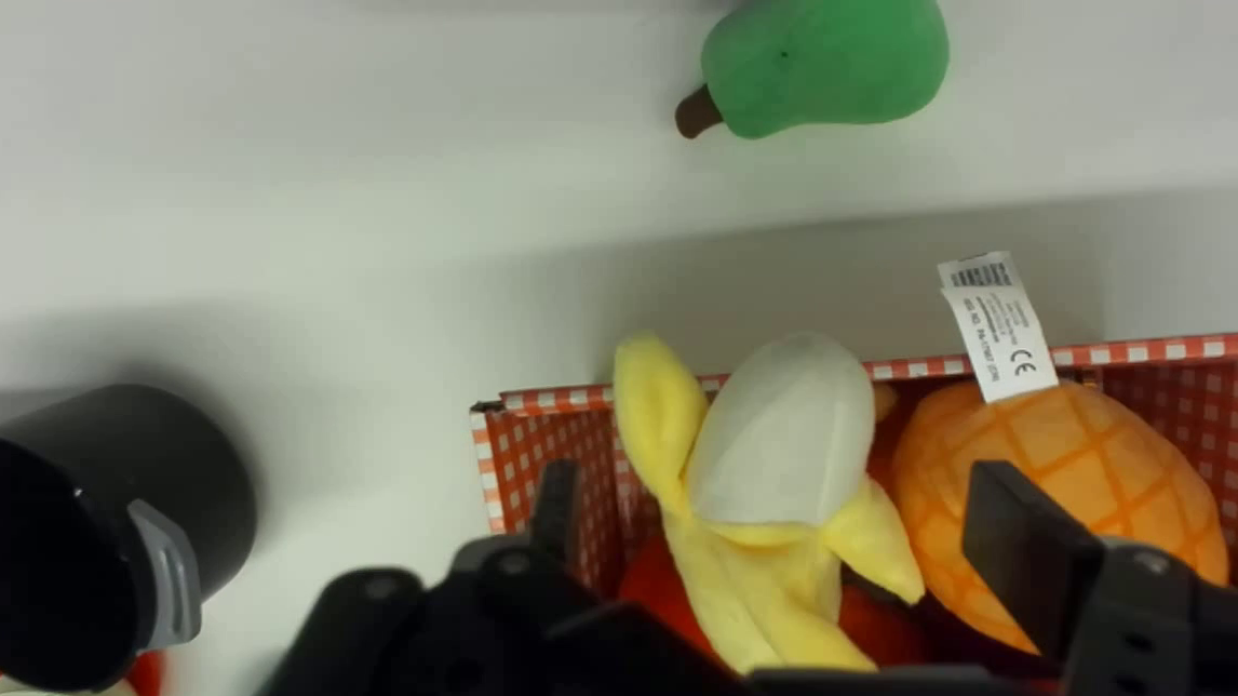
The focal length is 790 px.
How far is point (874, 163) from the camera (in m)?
0.327
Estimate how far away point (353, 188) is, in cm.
35.2
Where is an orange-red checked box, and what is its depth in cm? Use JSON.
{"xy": [1199, 348], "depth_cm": 23.6}
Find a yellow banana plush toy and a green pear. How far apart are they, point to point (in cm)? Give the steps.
Yellow banana plush toy: at (751, 578), depth ≈ 22.0 cm
Green pear: at (832, 65), depth ≈ 27.2 cm
Offset across the image ≈ 16.8 cm
Depth offset = 27.2 - 22.0 = 5.2 cm
Total distance = √(offset across the image² + depth offset²) = √(16.8² + 5.2²) = 17.6 cm
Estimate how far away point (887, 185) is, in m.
0.329
